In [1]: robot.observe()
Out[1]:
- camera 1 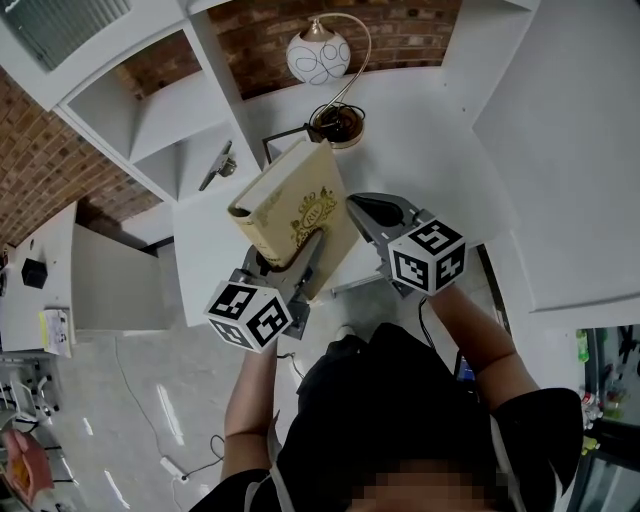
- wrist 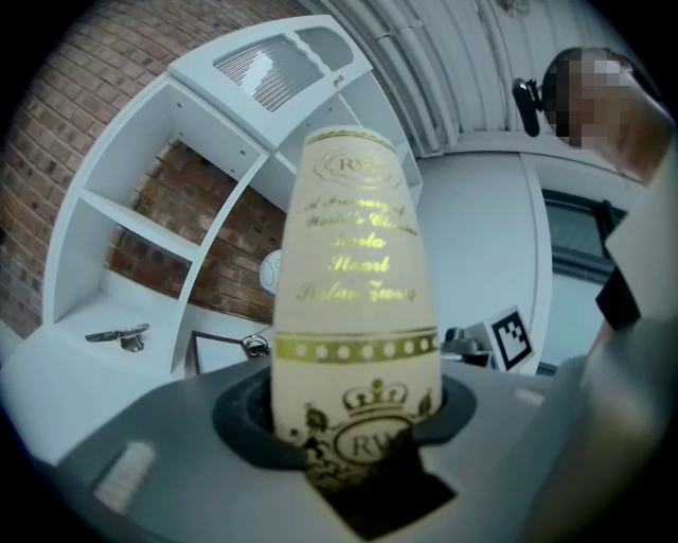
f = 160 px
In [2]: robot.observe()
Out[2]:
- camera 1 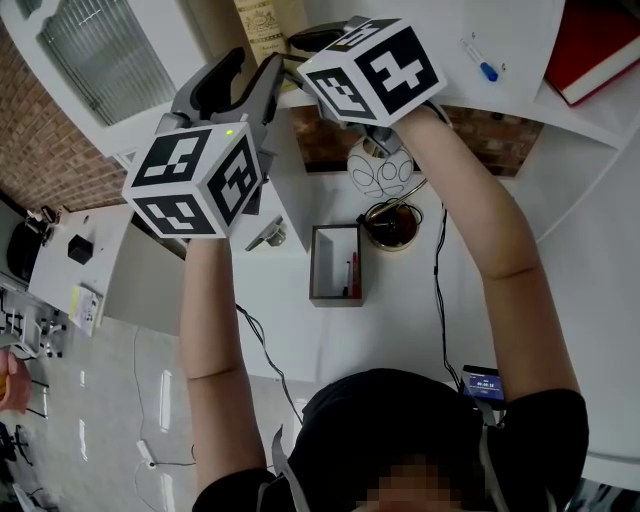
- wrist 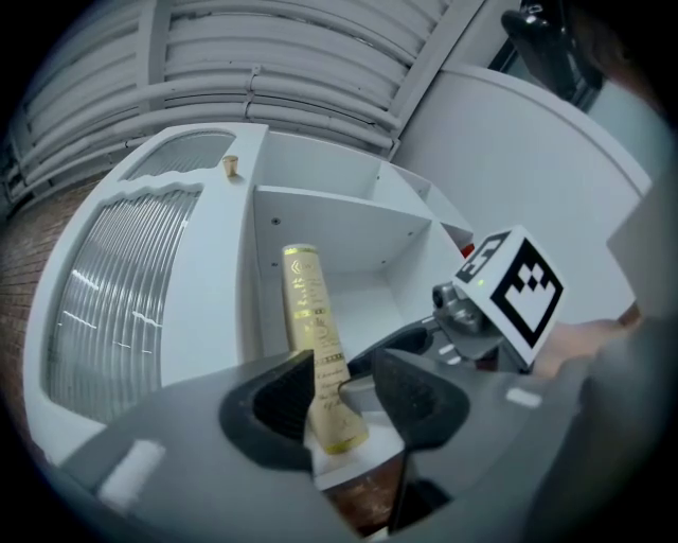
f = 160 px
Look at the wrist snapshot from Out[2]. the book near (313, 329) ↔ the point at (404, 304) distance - 375 mm.
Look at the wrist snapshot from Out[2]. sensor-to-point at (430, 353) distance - 108 mm.
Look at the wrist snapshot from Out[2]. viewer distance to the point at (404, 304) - 454 mm.
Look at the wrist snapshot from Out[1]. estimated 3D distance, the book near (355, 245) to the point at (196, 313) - 573 mm.
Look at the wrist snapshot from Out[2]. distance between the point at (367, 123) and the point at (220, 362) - 1697 mm.
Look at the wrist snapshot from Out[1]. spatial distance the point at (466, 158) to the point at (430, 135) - 447 mm.
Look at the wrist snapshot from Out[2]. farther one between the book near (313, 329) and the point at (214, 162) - The point at (214, 162).
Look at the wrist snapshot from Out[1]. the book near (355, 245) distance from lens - 65 mm.
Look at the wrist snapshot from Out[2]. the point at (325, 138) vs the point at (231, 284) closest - The point at (231, 284).
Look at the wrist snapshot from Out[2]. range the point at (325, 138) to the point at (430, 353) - 1255 mm.
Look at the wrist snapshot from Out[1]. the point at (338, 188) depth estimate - 75 mm.
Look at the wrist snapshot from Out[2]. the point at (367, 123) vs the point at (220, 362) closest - The point at (220, 362).
